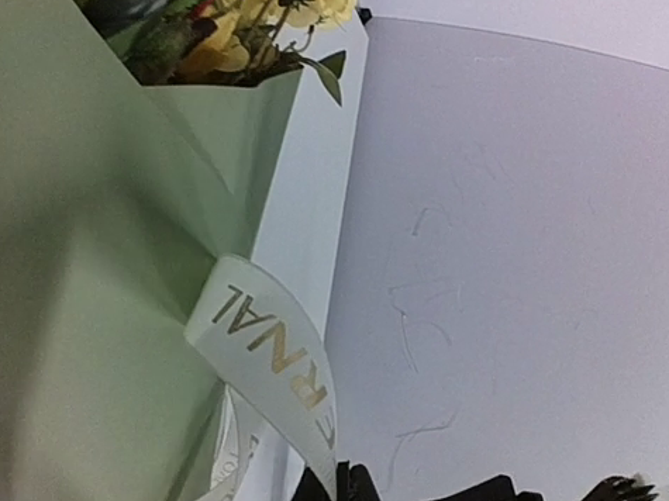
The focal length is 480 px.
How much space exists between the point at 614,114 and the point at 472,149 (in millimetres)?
239

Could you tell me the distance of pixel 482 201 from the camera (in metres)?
0.68

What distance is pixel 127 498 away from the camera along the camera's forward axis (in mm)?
136

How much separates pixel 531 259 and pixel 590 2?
1.231ft

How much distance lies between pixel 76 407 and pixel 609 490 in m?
0.22

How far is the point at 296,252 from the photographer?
1.582ft

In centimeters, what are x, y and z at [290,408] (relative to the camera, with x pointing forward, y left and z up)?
(8.8, 0.8, -3.0)

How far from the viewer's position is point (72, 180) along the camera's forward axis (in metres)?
0.09

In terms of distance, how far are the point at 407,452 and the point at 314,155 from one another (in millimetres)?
514

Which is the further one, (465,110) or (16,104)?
(465,110)

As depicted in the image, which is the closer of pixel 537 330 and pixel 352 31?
pixel 352 31

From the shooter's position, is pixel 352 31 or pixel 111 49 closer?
pixel 111 49

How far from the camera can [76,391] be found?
110mm

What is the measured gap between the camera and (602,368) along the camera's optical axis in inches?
25.94

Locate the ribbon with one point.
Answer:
[261,338]

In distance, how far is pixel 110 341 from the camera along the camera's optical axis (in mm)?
118

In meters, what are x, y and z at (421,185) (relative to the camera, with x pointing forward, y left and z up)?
(0.694, -0.129, 0.096)

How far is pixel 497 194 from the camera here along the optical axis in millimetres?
676
